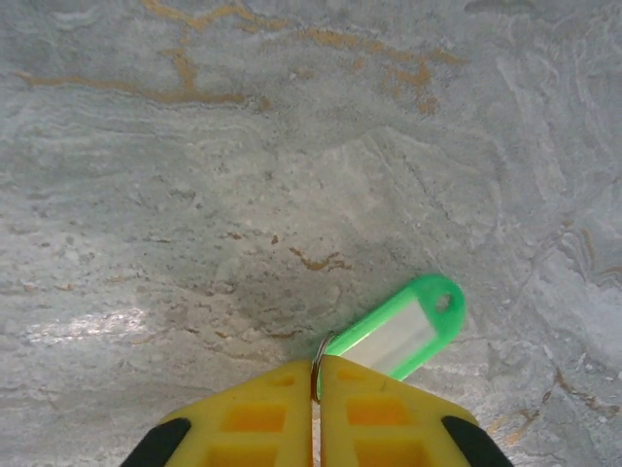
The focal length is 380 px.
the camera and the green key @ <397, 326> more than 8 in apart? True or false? False
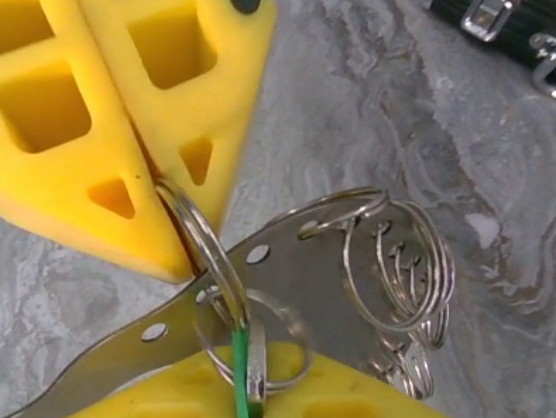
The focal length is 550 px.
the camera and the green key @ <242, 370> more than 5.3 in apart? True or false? False
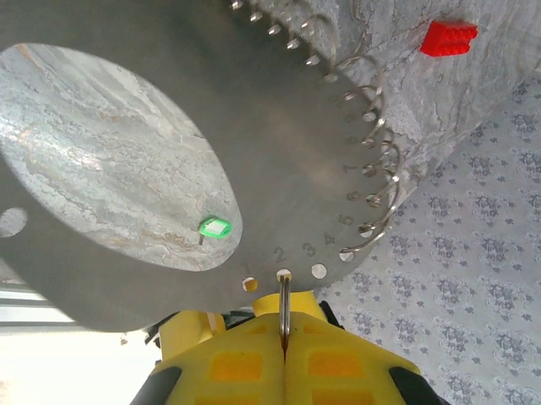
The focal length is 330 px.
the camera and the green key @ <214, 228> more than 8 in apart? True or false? True
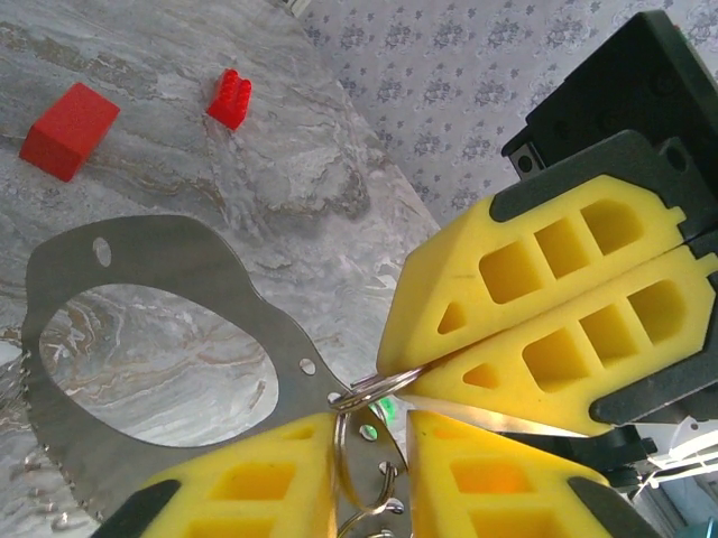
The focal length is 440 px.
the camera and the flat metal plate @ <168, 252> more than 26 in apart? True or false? False
